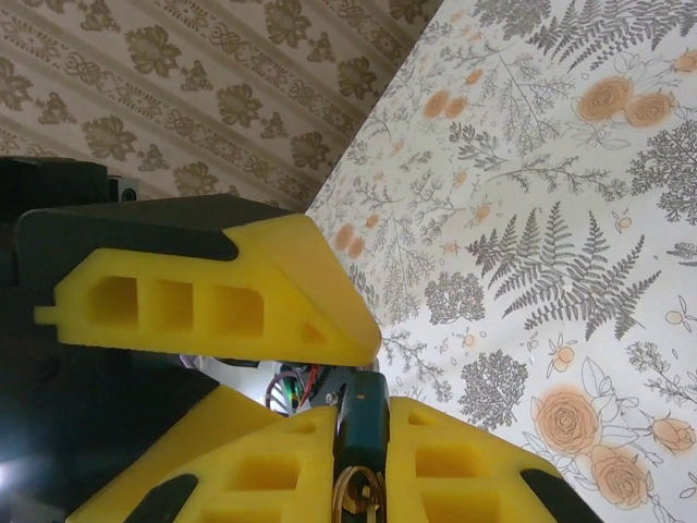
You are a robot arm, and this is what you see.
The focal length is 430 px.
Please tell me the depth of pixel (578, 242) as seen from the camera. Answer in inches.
roughly 12.3 inches

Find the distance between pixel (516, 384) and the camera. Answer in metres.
roughly 0.308 metres

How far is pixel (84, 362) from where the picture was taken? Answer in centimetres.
roughly 11.2 centimetres

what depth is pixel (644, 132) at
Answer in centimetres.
roughly 30.4 centimetres

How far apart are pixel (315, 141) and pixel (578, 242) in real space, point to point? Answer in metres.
roughly 0.512 metres

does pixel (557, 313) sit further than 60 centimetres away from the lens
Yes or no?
no

